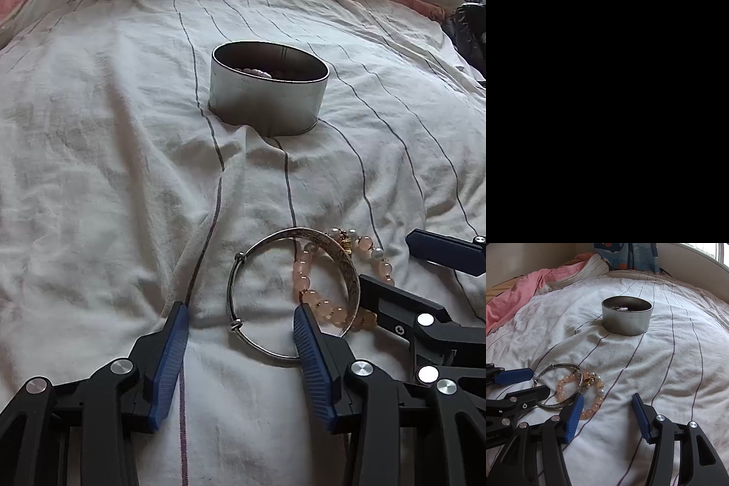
The spot at pixel (65, 379) is at a depth of 8.6 cm.
Between the spot at pixel (256, 151) and the spot at pixel (225, 424), the one that comes first in depth is the spot at pixel (225, 424).
The camera sees the spot at pixel (50, 117) at a depth of 16.9 cm.
Seen from the camera, the spot at pixel (457, 50) lies at a depth of 55.5 cm.
The spot at pixel (55, 79) has a depth from the camera of 20.0 cm.
